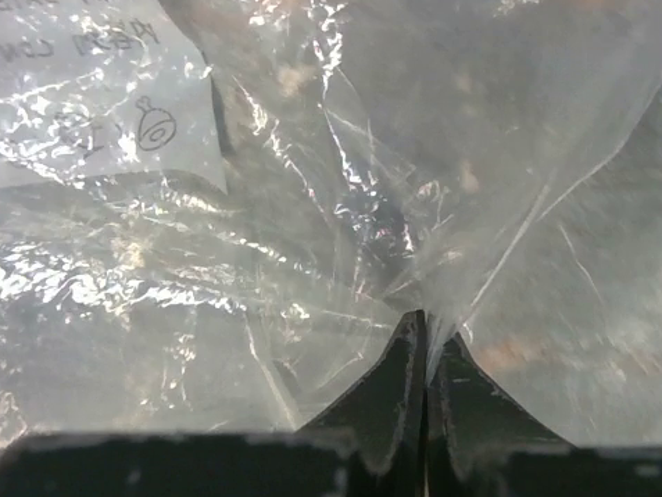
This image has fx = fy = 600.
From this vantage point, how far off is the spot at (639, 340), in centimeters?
The spot at (639, 340) sits about 16.3 cm away.

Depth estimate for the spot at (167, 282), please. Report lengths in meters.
Estimated at 0.168 m.

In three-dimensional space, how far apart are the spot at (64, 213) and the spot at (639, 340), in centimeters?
Straight line: 15.8 cm.

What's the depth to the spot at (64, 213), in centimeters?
About 16.1 cm from the camera.

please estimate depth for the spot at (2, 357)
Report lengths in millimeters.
Roughly 184 mm.

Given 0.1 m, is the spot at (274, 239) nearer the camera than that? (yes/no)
no

